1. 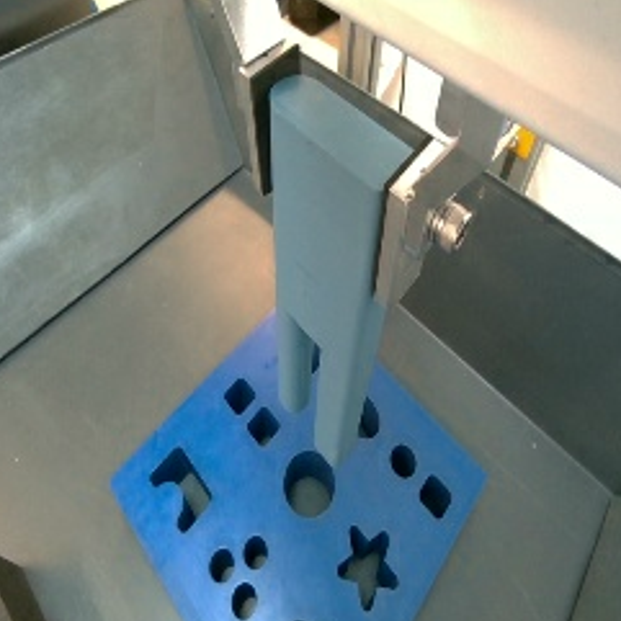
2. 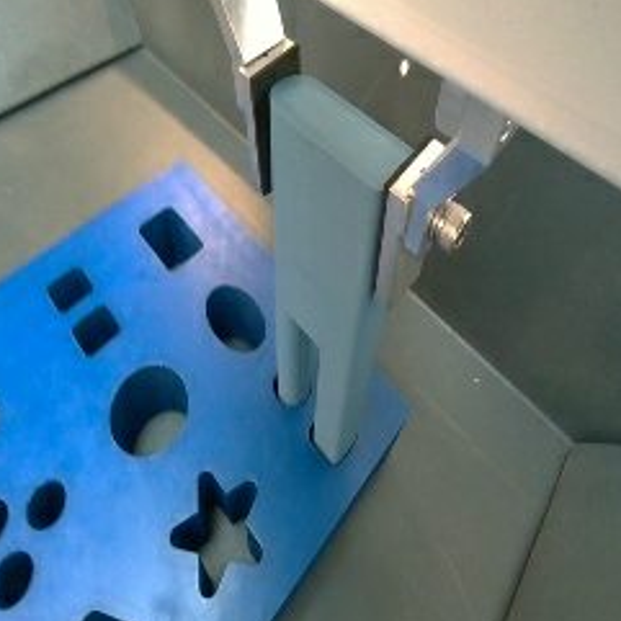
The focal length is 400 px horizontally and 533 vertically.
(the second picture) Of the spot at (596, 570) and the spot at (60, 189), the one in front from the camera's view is the spot at (596, 570).
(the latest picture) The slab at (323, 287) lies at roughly 0.15 m from the camera.
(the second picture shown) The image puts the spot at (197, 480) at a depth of 0.22 m.
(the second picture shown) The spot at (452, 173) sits 0.10 m from the camera.
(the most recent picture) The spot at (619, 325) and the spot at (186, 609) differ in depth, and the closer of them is the spot at (186, 609).
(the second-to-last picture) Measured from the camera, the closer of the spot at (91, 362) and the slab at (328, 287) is the slab at (328, 287).
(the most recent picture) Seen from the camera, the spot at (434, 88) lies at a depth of 0.27 m.
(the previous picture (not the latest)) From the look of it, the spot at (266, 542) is 0.32 m from the camera.
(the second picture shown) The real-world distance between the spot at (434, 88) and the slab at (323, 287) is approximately 0.18 m.
